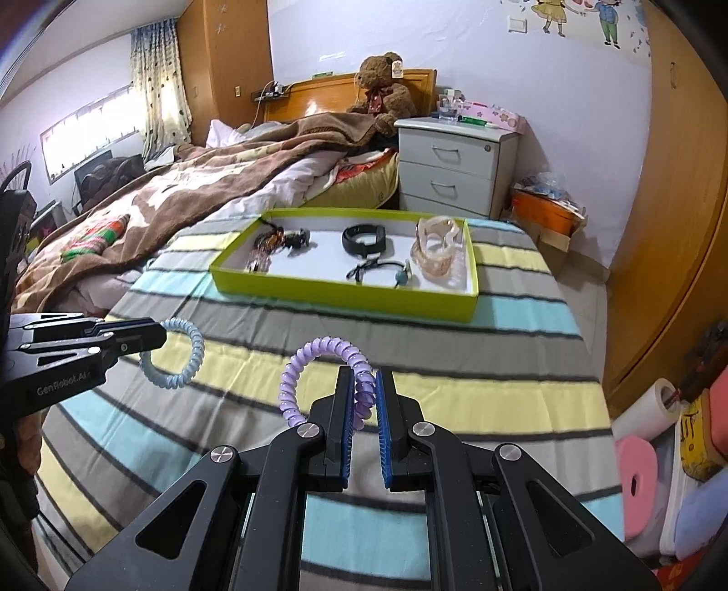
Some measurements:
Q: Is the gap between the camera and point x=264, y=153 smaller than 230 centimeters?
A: yep
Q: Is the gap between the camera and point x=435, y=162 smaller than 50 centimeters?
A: nope
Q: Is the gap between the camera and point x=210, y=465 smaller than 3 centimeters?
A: nope
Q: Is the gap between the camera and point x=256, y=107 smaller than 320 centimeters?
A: yep
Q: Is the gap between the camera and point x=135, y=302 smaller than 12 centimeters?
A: nope
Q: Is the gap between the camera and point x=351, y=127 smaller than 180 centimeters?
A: yep
